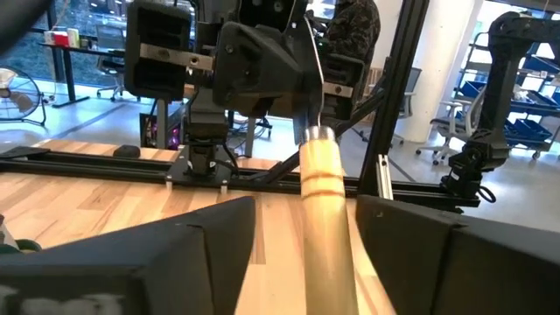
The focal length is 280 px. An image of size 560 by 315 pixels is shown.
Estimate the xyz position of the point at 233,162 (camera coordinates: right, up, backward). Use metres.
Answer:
(-0.103, -0.004, -0.599)

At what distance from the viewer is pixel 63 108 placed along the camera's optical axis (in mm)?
3590

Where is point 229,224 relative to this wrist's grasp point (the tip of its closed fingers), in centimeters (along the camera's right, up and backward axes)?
(-2.4, 0.2, 3.4)

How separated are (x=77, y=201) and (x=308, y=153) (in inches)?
20.04

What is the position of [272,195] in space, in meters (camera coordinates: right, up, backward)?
(-0.019, -0.073, -0.584)

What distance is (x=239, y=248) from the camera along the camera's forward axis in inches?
3.01

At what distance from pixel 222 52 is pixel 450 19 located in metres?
4.212

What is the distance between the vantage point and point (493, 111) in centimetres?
60.4

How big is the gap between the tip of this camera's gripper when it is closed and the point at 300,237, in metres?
0.374

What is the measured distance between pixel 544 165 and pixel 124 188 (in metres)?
5.614

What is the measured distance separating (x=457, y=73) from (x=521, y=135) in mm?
1474

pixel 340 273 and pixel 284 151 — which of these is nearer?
pixel 340 273

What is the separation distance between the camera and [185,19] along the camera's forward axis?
189 mm

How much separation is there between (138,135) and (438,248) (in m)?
3.452

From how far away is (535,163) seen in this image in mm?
4295

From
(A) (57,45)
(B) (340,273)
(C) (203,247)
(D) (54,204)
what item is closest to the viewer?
(C) (203,247)

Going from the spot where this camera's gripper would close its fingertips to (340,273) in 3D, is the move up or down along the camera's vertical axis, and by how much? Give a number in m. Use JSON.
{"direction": "down", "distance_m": 0.018}

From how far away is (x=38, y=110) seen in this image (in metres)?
3.292

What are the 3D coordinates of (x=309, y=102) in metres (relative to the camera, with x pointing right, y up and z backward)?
(0.014, 0.030, -0.147)

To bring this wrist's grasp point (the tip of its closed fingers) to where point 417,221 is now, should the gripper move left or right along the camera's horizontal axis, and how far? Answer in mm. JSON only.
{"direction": "right", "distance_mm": 24}

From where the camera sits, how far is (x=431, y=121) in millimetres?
3744

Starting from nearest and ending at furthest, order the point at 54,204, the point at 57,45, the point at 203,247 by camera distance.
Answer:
the point at 203,247, the point at 54,204, the point at 57,45

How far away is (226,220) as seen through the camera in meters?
0.076

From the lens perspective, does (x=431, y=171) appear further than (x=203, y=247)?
Yes

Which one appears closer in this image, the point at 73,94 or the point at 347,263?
the point at 347,263

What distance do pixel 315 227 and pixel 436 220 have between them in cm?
4.4

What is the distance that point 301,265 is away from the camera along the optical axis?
405 millimetres
